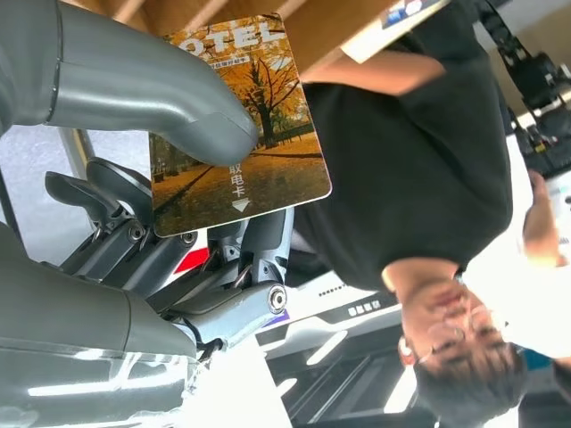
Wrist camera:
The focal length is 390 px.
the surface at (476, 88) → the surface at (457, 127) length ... 6.9 centimeters.
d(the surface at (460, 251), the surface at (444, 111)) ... 23.5 centimeters.
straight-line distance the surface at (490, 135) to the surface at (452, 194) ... 10.7 centimeters.
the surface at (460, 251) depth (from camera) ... 67.8 centimeters.
